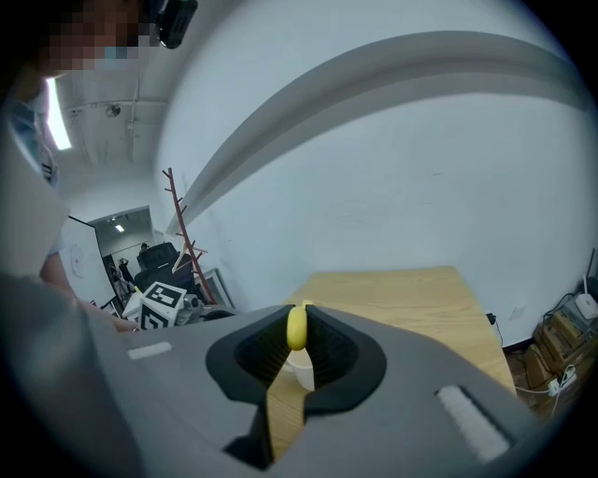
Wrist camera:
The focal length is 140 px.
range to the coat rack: 916 millimetres.
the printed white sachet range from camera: Not visible.
